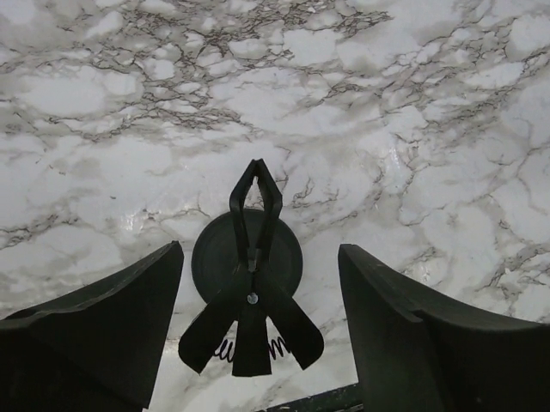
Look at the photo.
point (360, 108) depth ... 0.36 meters.
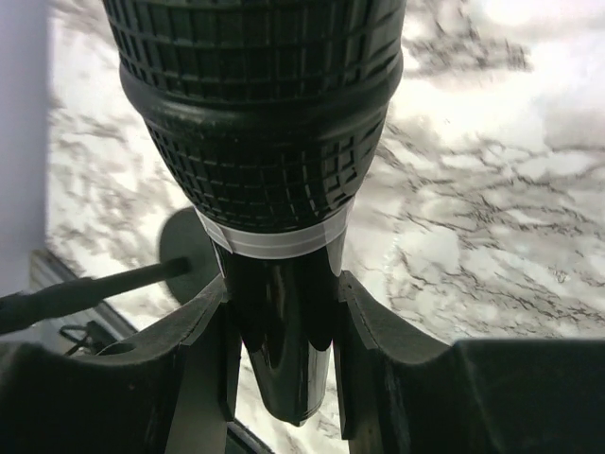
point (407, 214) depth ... 0.25 meters.
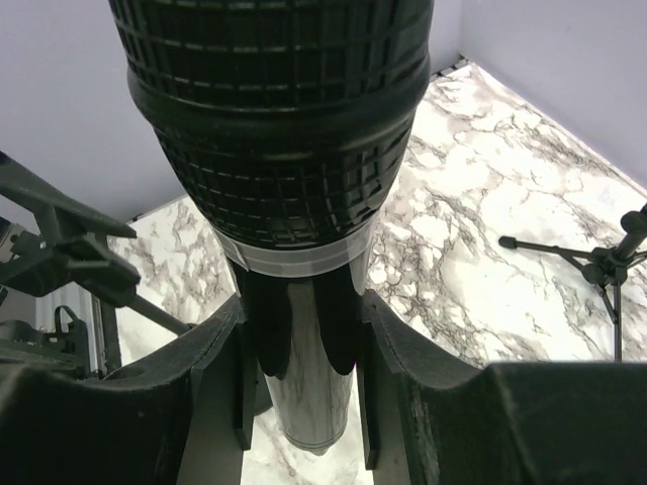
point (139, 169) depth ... 0.65 meters.
